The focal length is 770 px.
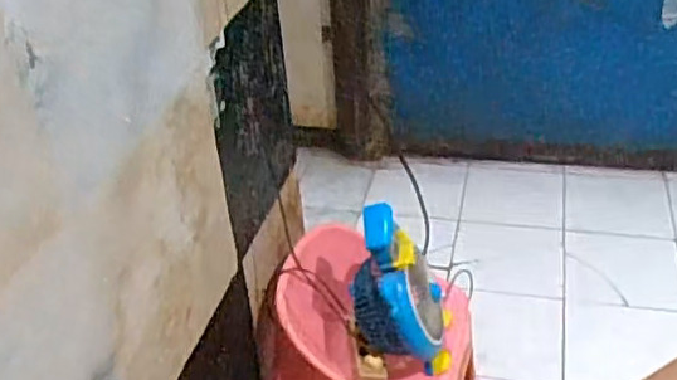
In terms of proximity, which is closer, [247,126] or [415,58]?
[247,126]

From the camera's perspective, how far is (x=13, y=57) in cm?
71.4

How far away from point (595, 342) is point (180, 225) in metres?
1.093

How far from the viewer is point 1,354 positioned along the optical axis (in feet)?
2.426

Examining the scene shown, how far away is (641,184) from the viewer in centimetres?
227.0

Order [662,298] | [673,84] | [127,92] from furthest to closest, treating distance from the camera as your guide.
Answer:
[673,84]
[662,298]
[127,92]

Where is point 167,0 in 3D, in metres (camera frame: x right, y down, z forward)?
(-0.224, -0.248, 1.015)

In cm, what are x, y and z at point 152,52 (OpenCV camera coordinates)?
(-23.0, -17.0, 95.4)

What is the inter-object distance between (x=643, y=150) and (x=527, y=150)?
335mm

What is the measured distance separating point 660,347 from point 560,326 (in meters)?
0.221

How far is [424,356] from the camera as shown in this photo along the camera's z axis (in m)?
1.428

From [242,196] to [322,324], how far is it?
0.296 m

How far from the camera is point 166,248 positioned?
105.1cm

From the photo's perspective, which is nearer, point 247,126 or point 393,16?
point 247,126

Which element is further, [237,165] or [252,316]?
[252,316]

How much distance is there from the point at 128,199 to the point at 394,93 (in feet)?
4.758

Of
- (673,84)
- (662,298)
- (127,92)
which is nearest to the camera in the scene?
(127,92)

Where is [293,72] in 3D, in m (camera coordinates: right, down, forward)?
(-0.148, -0.387, 2.549)

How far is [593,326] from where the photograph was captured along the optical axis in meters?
1.825

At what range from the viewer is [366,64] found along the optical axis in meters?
2.182

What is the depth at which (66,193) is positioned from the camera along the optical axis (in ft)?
2.652

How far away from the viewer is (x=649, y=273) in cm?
198.9

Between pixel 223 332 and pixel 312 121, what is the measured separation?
1395 mm
